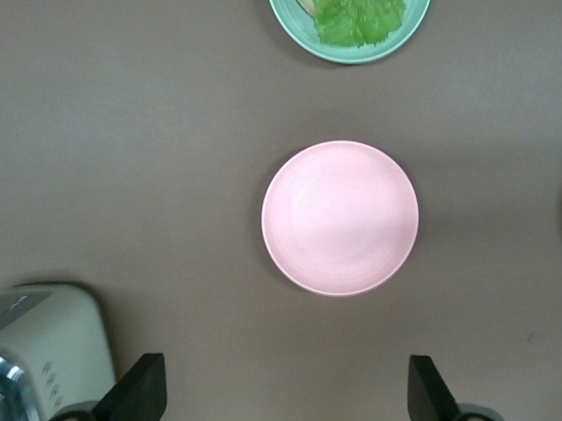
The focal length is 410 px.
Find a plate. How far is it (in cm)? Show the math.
Location: (341, 206)
Edge pixels: (261, 218), (417, 218)
Span in pixels = 417 − 261 = 156 px
True span ≈ 20.3 cm
Distance from the camera = focal length × true span / span in pixels = 410 × 20.3 / 156 = 53.4 cm
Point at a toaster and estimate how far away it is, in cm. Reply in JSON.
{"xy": [39, 363], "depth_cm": 39.5}
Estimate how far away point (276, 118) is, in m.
0.515
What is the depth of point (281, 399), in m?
0.591
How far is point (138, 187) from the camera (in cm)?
51.3
